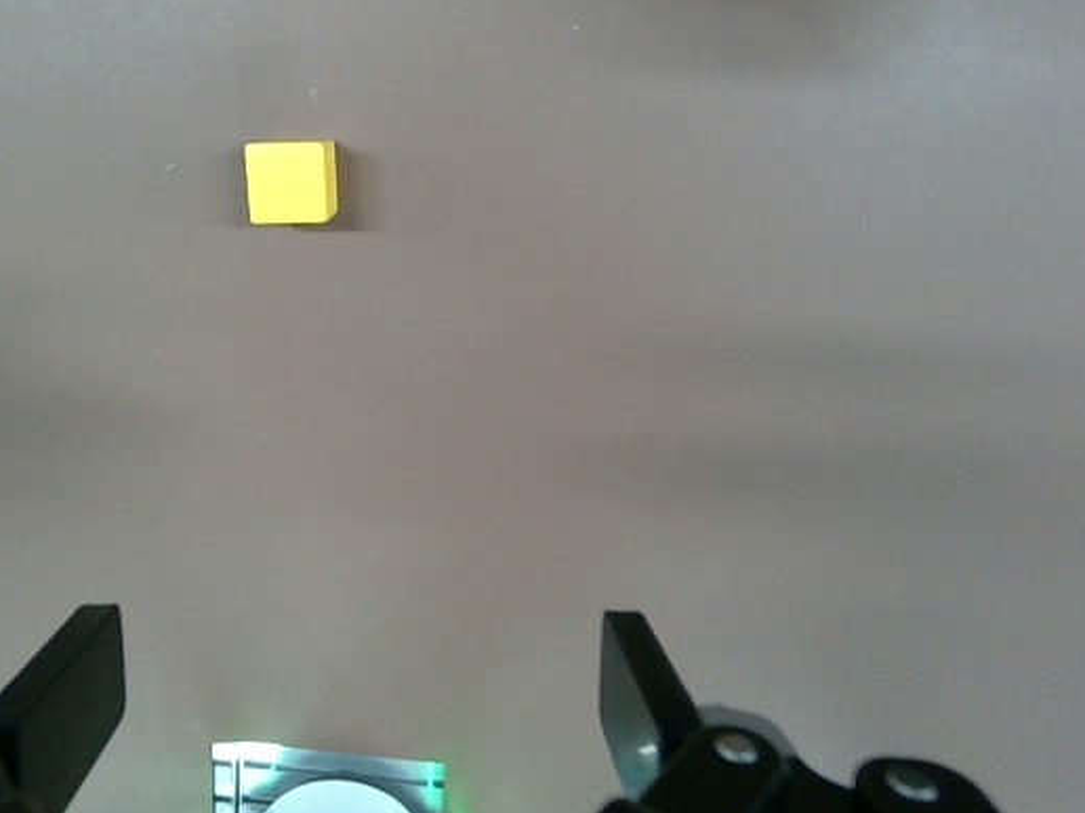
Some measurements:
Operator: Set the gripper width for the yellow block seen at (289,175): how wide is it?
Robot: 5.4 centimetres
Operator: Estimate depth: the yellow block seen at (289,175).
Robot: 50.6 centimetres
